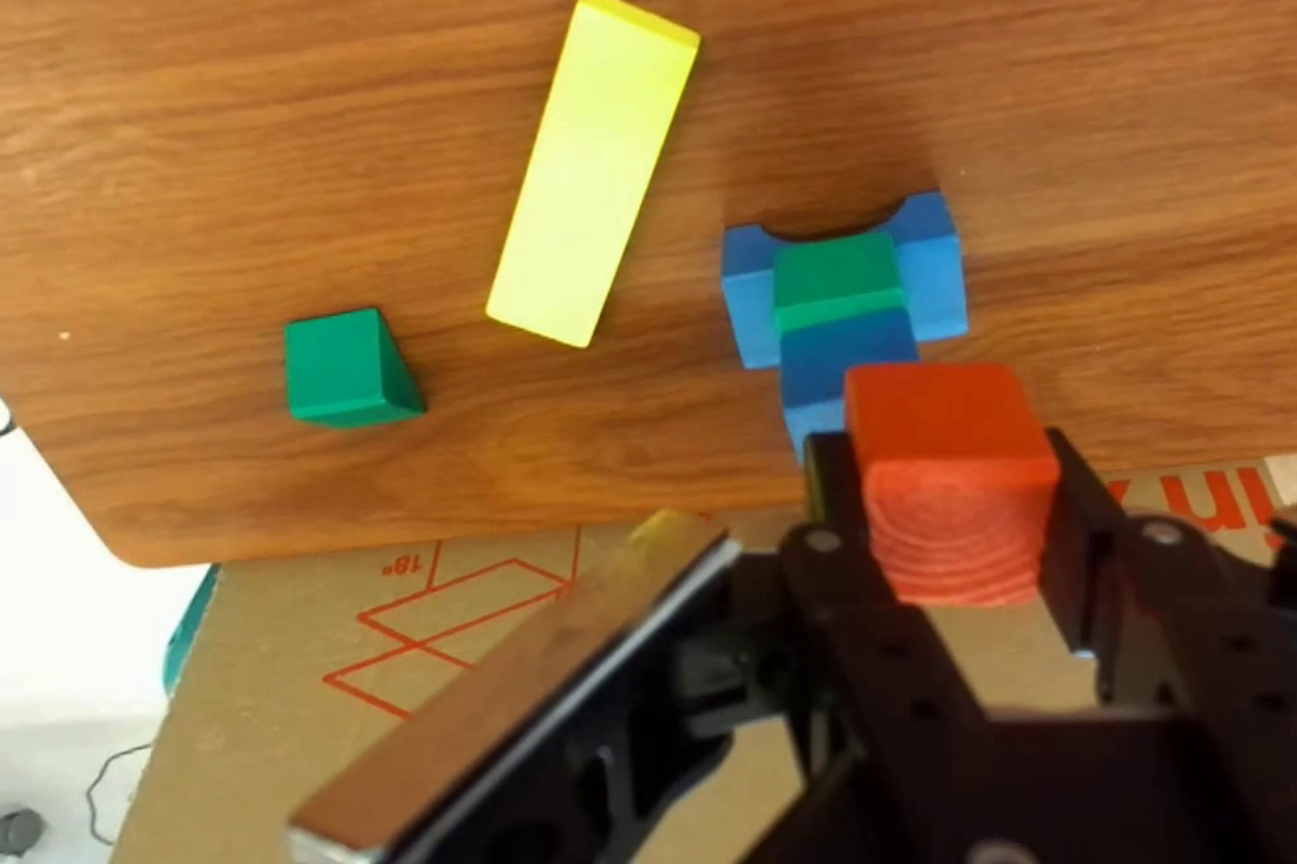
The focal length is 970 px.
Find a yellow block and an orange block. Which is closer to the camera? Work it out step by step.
Yellow block: pixel (628, 56), depth ≈ 23.1 cm
Orange block: pixel (945, 430), depth ≈ 15.6 cm
Compare the depths: 15.6 < 23.1
Answer: orange block
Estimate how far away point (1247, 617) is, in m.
0.102
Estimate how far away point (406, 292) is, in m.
0.282
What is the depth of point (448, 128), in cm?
25.4
